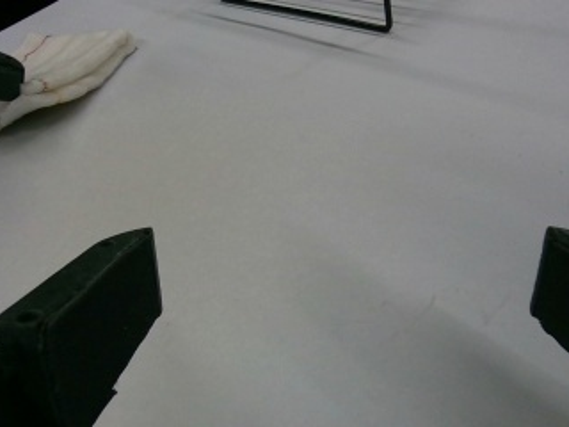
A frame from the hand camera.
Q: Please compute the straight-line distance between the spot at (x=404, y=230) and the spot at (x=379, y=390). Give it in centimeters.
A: 6.5 centimeters.
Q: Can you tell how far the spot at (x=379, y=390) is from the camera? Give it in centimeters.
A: 12.5 centimeters.
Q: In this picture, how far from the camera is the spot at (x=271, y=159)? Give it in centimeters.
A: 21.2 centimeters.
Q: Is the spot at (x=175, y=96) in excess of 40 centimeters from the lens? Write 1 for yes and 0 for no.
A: 0
